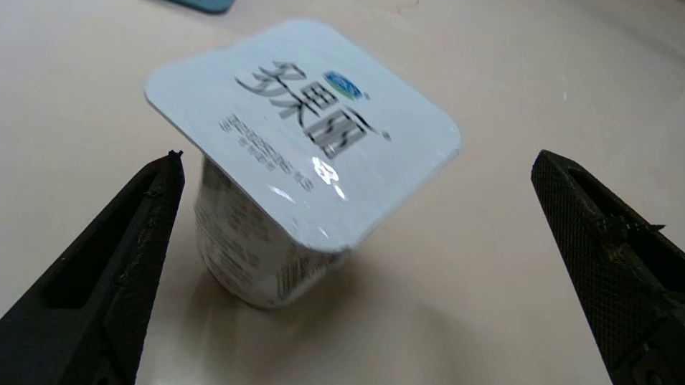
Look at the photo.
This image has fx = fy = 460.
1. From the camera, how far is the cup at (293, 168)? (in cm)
9.5cm or so.
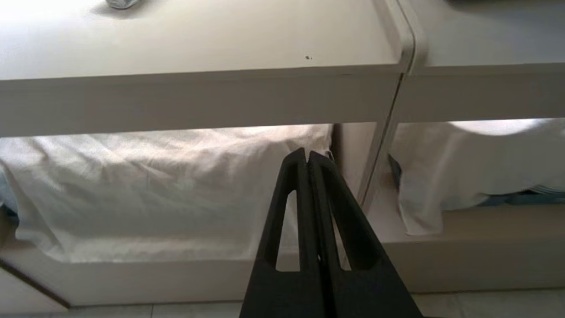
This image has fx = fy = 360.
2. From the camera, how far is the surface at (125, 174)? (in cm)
75.7cm or so.
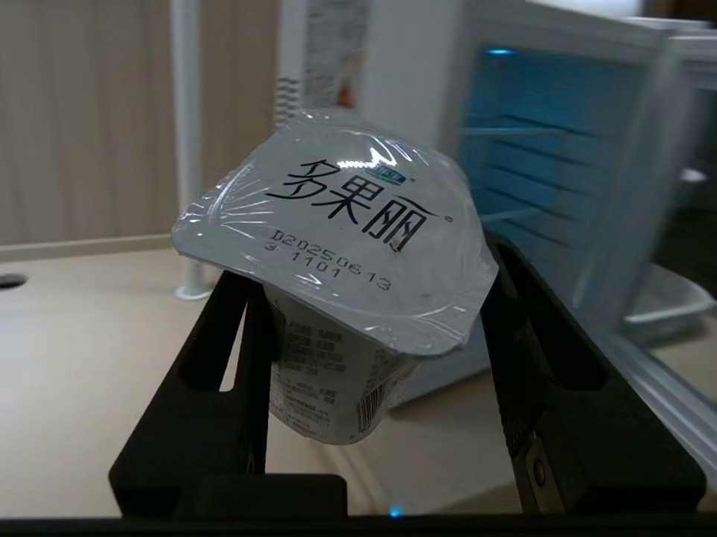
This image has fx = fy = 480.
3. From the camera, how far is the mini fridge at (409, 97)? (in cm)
46.8cm or so.
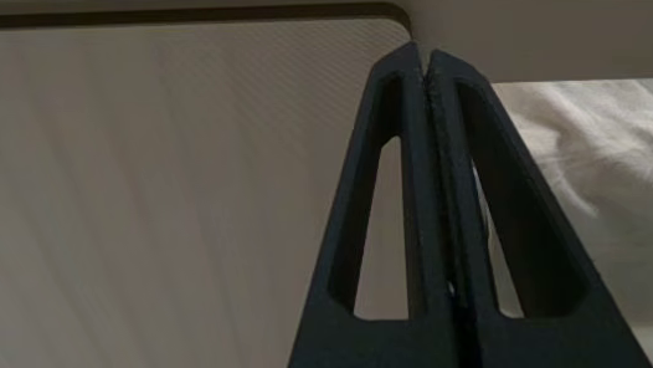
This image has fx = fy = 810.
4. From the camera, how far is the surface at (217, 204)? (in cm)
60.6cm or so.
